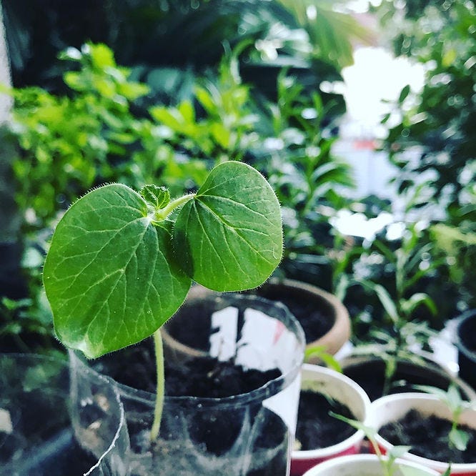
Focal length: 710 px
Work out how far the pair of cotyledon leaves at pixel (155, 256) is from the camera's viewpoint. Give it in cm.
26.7 centimeters

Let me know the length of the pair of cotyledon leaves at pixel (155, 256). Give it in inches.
3.6 inches

